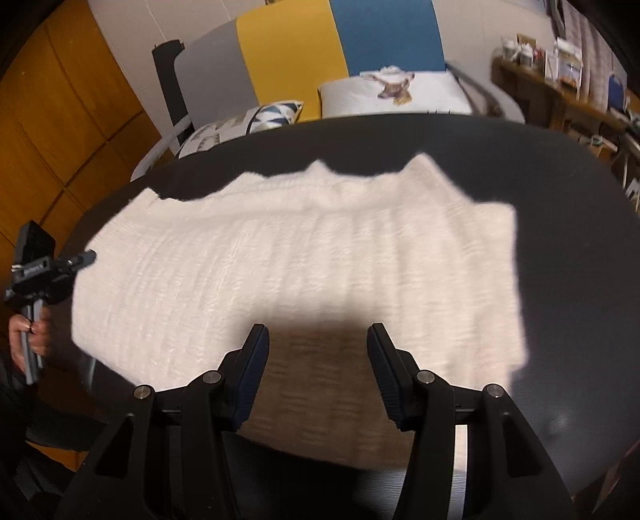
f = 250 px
Prompt: what depth is the spot at pixel (343, 76) at
Give it in cm.
Response: Close to 71.1 centimeters.

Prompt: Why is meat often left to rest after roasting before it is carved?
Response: Resting helps the meat keep more of its juices when it is cut.

Prompt: Tell me how far it is between the spot at pixel (429, 329) and the cream knitted sweater located at (300, 256). Give it in cm.
Response: They're about 10.6 centimeters apart.

Prompt: camera to the spot at pixel (169, 291) distance pls
Give it in cm.
Response: The camera is 20.1 centimeters from the spot at pixel (169, 291).

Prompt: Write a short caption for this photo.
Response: Robot gripper over cream knitwear on a dark table

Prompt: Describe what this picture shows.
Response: A cream knitted piece of fabric lies spread on a dark rounded table in front of black gripper fingers, with a person's hand holding another device at the left and a sofa with cushions in the background.

Prompt: Give the range difference of the spot at pixel (233, 118) relative to the cream knitted sweater located at (300, 256). Give it in cm.
Response: The spot at pixel (233, 118) is farther by 61.0 centimeters.

